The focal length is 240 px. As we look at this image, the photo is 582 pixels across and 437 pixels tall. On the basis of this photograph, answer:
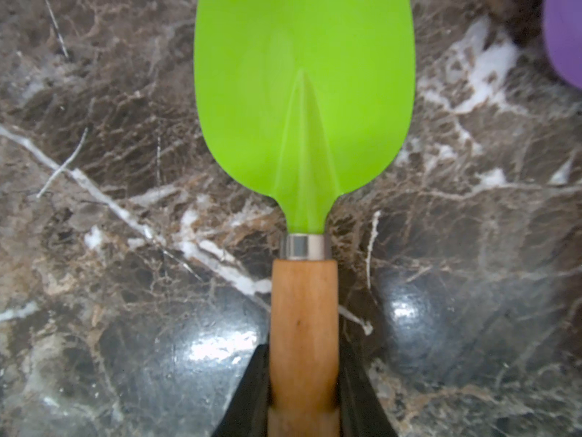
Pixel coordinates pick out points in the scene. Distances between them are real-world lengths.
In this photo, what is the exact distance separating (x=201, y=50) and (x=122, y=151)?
0.050 meters

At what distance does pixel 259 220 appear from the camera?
96 millimetres

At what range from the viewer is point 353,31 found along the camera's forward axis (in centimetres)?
7.5

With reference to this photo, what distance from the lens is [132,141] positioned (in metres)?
0.100

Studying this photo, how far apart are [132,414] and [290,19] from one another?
16.1 cm

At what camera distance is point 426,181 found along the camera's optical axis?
8.6cm

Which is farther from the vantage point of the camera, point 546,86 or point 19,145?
point 19,145

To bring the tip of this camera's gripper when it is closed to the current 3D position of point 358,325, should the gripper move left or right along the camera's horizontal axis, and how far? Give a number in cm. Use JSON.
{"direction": "right", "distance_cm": 2.0}

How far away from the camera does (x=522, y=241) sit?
0.084 metres

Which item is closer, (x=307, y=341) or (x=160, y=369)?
(x=307, y=341)

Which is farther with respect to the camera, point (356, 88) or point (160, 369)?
point (160, 369)

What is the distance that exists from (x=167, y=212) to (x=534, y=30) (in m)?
0.144

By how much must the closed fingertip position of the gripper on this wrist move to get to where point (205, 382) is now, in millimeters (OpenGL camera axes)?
(-42, -15, -11)

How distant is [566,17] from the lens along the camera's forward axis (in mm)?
64

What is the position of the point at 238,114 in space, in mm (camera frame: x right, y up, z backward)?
(-17, 32, -83)

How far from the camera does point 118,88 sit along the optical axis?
98 millimetres

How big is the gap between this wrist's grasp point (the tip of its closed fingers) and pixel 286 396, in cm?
2.6

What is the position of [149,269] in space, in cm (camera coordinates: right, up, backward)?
(-5.8, -2.0, -10.5)

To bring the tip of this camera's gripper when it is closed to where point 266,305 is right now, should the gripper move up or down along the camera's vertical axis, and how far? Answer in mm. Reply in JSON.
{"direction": "up", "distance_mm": 18}

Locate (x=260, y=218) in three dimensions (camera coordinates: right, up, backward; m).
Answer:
(-0.012, 0.000, -0.096)

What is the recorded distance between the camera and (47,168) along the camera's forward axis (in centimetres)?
10.6

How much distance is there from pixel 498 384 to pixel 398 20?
0.127 meters

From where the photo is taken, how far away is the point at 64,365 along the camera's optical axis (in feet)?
0.377

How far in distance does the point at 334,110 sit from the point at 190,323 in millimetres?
96

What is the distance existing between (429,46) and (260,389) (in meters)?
0.116
